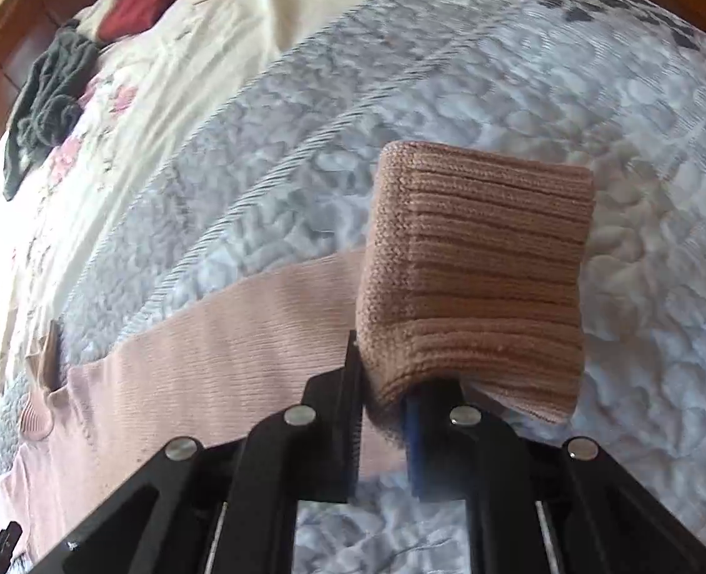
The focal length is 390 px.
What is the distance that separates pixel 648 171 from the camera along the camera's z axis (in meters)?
0.129

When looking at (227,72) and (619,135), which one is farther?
(227,72)

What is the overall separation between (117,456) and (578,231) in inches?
14.00

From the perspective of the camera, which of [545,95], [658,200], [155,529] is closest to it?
[155,529]

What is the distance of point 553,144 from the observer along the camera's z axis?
0.157 m

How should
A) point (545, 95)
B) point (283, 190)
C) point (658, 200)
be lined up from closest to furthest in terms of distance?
1. point (658, 200)
2. point (545, 95)
3. point (283, 190)

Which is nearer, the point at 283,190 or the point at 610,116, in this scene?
the point at 610,116

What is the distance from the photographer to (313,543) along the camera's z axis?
0.161m

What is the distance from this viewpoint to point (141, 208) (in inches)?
13.82

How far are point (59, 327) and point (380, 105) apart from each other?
1.765ft

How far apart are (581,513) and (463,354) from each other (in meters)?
0.056

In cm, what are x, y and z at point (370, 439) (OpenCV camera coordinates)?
(0.7, 6.8, 16.1)

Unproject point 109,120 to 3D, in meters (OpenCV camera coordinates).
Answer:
(-0.464, -0.293, 0.560)

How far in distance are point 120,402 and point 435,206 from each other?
11.86 inches

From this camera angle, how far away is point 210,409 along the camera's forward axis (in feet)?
0.695

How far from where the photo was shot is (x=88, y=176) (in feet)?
1.753

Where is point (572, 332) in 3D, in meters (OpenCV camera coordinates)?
(0.070, 0.016, 0.108)

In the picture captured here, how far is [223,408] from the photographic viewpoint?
0.207 meters

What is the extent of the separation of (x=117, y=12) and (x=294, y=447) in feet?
4.113

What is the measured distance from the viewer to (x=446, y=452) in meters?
0.071

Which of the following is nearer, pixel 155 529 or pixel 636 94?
pixel 155 529

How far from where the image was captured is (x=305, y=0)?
34.9 cm

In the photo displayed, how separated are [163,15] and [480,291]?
0.968 meters
